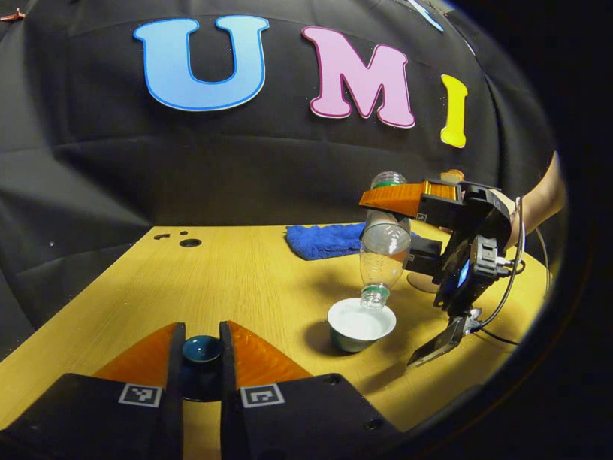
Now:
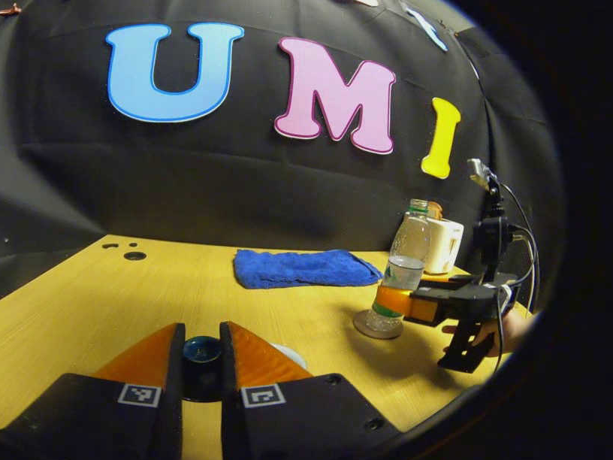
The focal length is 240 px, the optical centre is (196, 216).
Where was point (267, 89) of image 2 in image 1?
[298, 74]
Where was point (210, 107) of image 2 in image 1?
[251, 93]
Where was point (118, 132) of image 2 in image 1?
[160, 124]
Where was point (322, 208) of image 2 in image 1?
[360, 183]
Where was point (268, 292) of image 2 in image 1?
[327, 262]
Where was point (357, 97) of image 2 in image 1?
[378, 77]
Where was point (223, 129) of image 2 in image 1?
[263, 114]
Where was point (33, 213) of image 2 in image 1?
[78, 213]
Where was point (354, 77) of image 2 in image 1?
[372, 60]
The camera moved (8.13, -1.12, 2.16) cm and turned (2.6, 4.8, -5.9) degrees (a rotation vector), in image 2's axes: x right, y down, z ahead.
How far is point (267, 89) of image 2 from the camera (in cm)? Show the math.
Same point in image 1: (298, 74)
Lens distortion: too large to triangulate
Depth ≈ 46.0 cm
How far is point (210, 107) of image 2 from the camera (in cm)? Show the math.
Same point in image 1: (251, 93)
Lens distortion: too large to triangulate
Depth ≈ 48.4 cm
